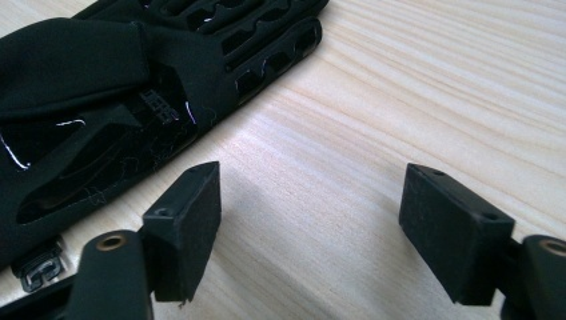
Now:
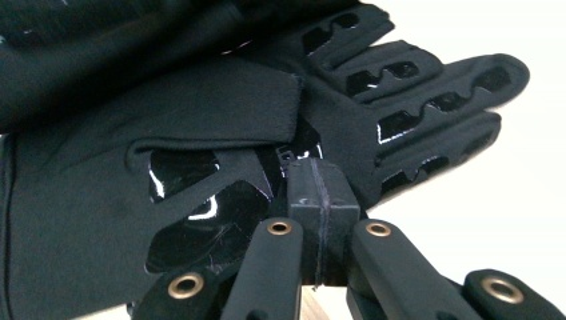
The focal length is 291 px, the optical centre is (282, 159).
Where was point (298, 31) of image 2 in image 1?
out of view
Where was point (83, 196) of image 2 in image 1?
out of view
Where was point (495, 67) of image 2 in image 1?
out of view
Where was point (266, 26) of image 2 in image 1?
out of view
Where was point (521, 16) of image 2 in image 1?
out of view
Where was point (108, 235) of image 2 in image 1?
out of view
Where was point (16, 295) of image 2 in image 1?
out of view
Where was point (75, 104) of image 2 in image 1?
out of view
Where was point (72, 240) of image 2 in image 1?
out of view
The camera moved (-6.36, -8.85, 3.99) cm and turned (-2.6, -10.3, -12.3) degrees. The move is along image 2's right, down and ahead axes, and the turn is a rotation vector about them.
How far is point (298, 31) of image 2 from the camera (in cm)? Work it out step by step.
Match in image 1: out of view, so can't triangulate
Depth: about 16.5 cm
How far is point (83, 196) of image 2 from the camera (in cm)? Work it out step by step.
Match in image 1: out of view, so can't triangulate
Depth: about 11.3 cm
